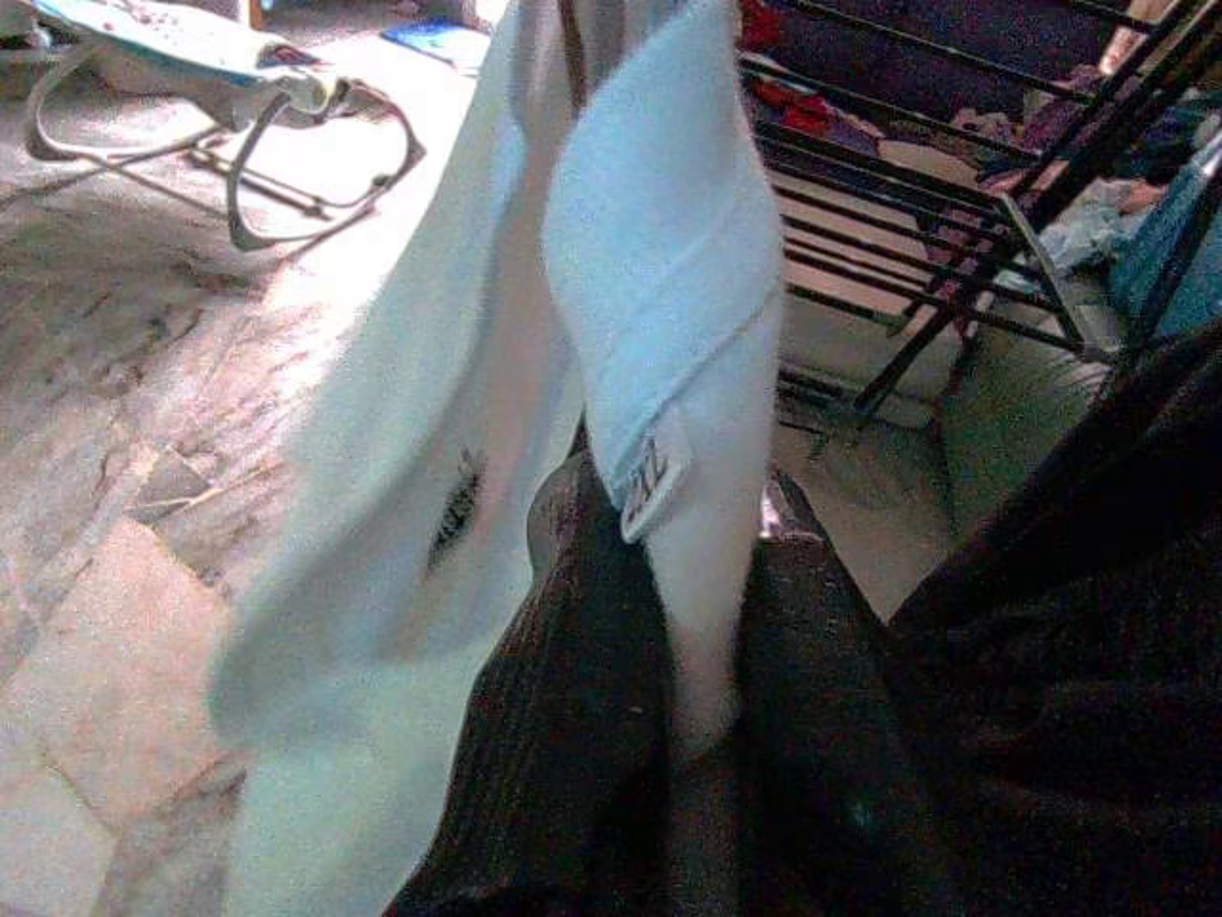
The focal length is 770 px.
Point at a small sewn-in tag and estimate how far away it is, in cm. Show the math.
Pixel: (663, 459)
Edges: (633, 542), (680, 418)
Span in pixels = √((680 - 633)² + (542 - 418)²) = 133 px
True span ≈ 1.1 cm
Distance from the camera = focal length × true span / span in pixels = 770 × 1.1 / 133 = 6.4 cm
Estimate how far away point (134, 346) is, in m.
1.120
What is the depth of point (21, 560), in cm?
84.6
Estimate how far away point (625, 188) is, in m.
0.063
